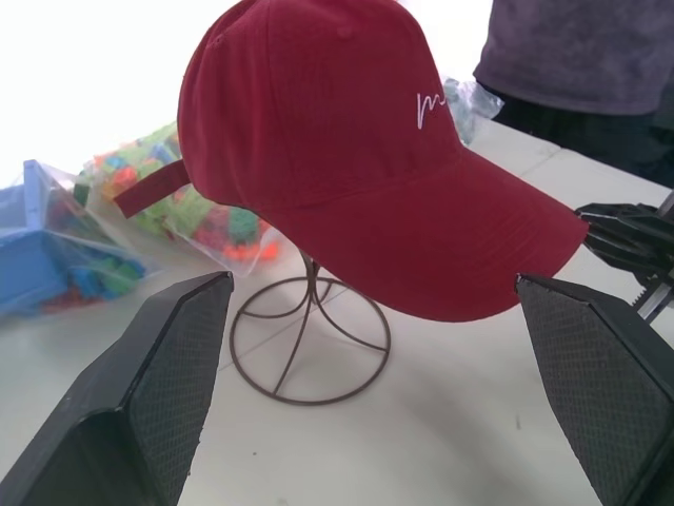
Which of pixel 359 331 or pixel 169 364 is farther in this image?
pixel 359 331

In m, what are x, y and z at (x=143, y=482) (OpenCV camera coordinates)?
(-0.029, 0.034, 0.062)

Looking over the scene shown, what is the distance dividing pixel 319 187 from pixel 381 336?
23.4cm

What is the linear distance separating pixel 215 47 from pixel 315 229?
0.092m

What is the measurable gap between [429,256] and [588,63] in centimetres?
81.8

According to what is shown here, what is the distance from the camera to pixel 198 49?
0.646ft

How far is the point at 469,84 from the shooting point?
813mm

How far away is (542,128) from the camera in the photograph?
87.2 cm

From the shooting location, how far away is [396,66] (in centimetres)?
18.3

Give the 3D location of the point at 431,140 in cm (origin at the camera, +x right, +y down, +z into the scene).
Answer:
(4.3, -5.3, 19.4)

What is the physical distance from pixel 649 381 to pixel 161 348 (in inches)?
2.94

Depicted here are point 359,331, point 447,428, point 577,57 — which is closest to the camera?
point 447,428

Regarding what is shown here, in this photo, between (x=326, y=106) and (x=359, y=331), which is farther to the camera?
(x=359, y=331)

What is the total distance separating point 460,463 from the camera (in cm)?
30.6

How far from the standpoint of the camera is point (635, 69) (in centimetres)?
76.6

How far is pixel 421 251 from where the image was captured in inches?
7.28

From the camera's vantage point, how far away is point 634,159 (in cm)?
88.3

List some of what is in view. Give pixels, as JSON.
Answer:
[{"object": "wire hat stand", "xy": [309, 353]}]
